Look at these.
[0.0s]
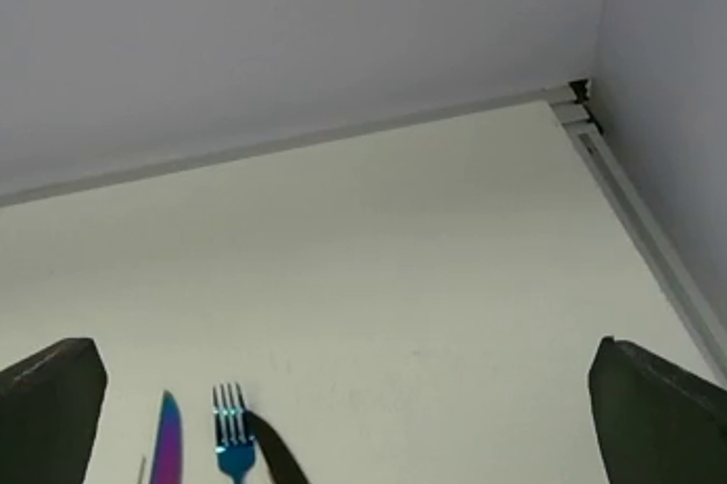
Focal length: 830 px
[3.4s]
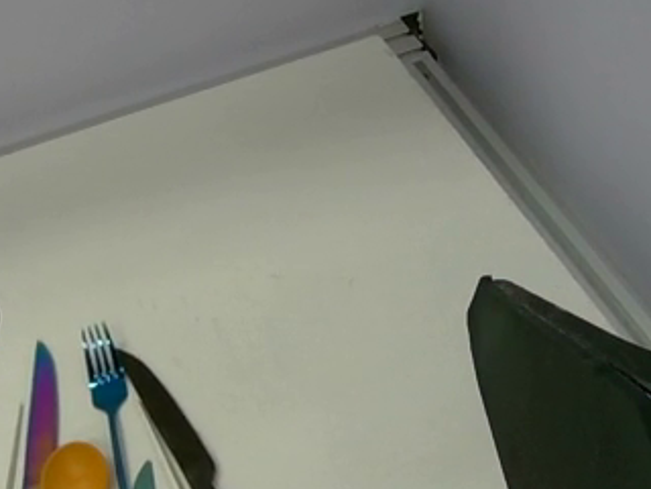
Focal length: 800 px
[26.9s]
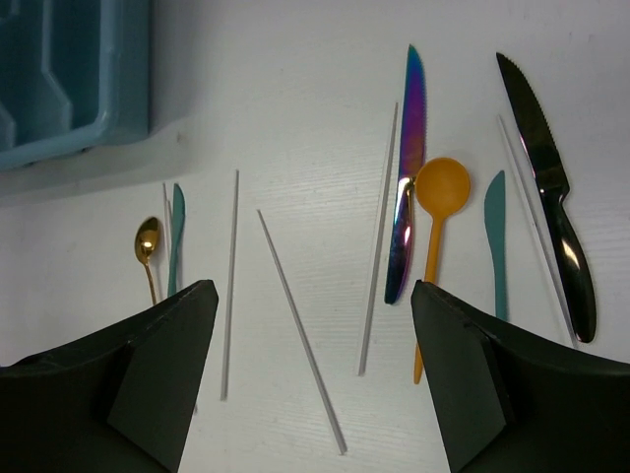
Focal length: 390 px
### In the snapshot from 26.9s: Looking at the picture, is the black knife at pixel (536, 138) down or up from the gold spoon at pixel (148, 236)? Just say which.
up

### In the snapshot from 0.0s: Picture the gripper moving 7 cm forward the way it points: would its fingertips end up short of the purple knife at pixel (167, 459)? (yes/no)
yes

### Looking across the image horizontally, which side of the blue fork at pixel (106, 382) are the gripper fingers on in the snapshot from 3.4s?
right

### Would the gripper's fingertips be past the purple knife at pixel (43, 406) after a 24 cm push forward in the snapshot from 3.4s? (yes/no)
yes

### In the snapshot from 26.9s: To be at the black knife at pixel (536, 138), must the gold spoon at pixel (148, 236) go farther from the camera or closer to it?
closer

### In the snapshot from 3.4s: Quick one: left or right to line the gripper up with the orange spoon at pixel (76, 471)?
left

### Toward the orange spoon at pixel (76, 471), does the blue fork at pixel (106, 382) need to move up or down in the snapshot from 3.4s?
down

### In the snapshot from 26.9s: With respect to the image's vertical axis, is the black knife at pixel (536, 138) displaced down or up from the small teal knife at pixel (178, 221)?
up

